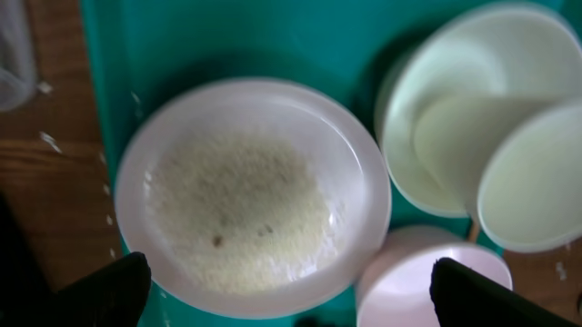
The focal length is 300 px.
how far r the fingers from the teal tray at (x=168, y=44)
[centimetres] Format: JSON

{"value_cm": 15.2}

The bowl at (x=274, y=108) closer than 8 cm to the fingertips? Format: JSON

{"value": false}

